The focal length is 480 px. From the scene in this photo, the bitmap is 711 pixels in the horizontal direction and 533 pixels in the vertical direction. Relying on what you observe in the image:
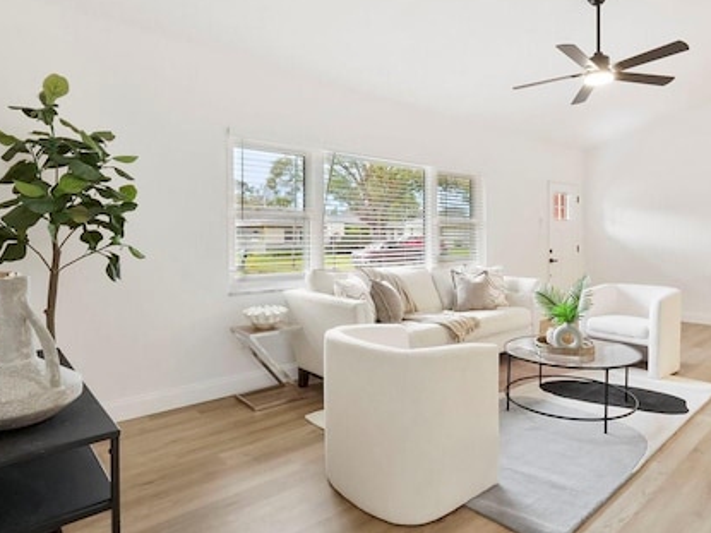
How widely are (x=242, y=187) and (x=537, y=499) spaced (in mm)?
2894

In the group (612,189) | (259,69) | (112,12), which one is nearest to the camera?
(112,12)

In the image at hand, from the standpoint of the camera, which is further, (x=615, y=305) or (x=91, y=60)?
(x=615, y=305)

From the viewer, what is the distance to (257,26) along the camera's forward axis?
10.9 feet

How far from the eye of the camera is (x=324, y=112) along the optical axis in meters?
4.19

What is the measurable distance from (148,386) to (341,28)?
2.79m

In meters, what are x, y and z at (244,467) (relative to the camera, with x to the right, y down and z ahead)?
(-0.55, 1.03, 2.64)

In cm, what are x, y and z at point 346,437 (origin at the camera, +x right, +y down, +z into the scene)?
(-2, 77, 224)

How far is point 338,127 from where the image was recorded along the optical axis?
4.29m

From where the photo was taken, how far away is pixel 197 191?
3.57 m

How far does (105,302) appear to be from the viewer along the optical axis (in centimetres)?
327

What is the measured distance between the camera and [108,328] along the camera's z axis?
329 cm

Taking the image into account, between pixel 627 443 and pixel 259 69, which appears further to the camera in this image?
pixel 259 69

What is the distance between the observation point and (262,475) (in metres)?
2.53

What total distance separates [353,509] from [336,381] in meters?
0.55

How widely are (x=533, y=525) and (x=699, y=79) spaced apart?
5341 millimetres

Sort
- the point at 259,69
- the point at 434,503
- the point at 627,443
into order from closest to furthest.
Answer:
the point at 434,503, the point at 627,443, the point at 259,69

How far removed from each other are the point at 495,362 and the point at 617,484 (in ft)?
2.73

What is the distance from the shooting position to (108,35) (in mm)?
3188

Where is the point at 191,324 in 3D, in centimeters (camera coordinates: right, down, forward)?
(-113, 40, 359)

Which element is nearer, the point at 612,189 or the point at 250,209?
the point at 250,209

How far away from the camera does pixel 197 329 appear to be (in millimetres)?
3620

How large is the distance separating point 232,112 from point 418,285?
82.4 inches
